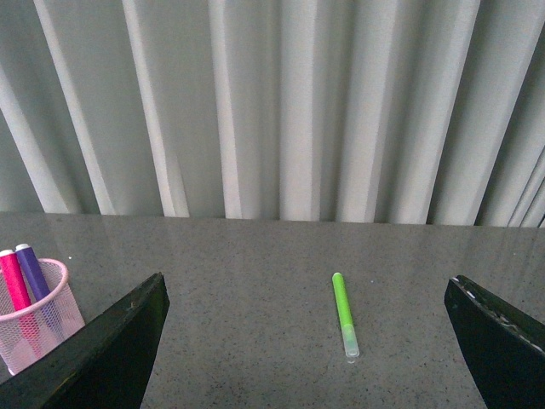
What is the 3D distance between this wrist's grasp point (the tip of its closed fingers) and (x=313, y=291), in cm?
39.3

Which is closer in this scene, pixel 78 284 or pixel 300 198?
pixel 78 284

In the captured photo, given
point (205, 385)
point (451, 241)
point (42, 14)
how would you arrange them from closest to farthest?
point (205, 385) < point (42, 14) < point (451, 241)

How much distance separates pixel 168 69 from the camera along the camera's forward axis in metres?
0.542

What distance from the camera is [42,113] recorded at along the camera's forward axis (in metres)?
0.590

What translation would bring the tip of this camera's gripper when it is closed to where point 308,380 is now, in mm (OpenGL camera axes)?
(30, -161, -261)

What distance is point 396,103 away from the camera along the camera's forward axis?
1.829ft

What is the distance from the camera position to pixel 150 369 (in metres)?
0.091

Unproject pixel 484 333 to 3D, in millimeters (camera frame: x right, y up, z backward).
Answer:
(52, -31, -82)

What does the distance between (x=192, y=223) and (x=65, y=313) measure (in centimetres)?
31.4

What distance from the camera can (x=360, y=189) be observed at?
61.2cm

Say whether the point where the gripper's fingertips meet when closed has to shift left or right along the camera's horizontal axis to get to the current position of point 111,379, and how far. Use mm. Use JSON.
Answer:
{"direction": "left", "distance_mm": 43}

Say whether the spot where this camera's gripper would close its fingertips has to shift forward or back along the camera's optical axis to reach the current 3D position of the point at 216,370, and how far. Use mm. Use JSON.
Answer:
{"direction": "forward", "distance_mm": 271}

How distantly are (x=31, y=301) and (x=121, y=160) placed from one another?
12.87 inches

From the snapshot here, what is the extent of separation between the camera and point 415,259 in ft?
1.797

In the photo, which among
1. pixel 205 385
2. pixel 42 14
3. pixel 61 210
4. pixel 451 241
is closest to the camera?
pixel 205 385

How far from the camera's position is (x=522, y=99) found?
1.764 feet

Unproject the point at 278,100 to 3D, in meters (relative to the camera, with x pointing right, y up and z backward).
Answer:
(0.010, 0.185, -0.577)

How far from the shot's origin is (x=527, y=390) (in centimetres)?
7.1

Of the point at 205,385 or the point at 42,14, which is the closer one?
the point at 205,385

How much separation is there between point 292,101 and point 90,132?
347 millimetres

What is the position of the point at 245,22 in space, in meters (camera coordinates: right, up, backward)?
(-0.040, 0.274, -0.496)

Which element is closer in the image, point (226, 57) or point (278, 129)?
point (226, 57)

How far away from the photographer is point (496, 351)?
0.259ft

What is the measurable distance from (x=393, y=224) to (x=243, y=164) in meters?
0.304

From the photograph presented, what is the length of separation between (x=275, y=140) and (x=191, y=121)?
6.03 inches

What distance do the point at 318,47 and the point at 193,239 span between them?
37.4cm
